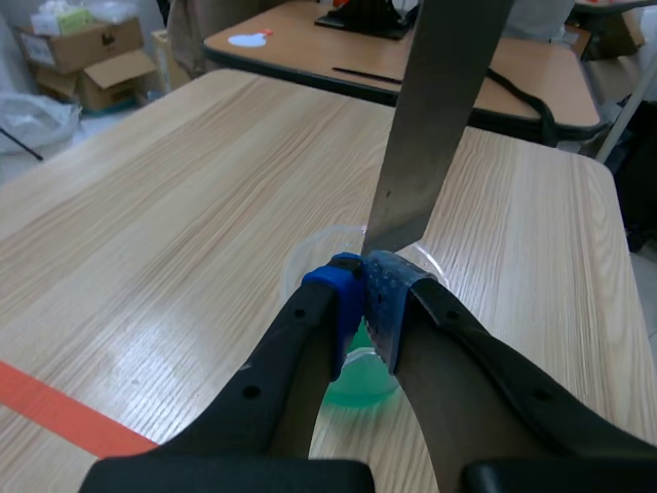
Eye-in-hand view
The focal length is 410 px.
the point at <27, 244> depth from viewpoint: 0.34 metres.
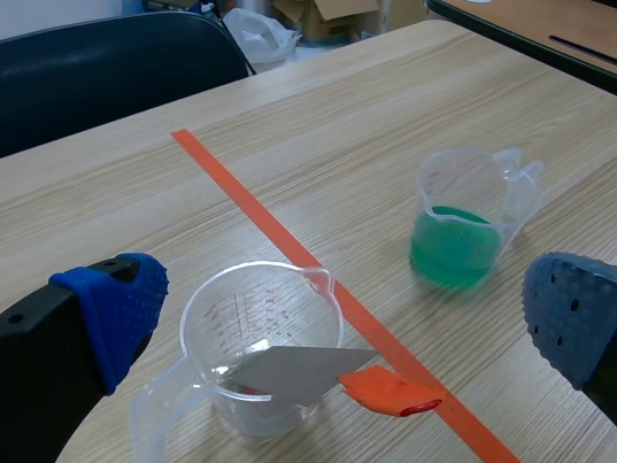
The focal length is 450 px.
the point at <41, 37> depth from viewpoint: 0.53 metres.
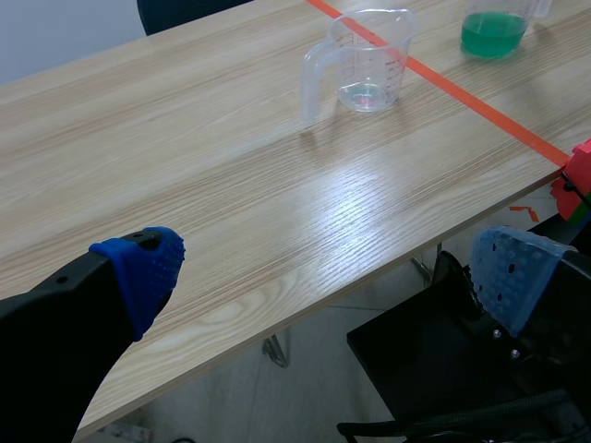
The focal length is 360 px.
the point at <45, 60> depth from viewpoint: 0.74 metres.
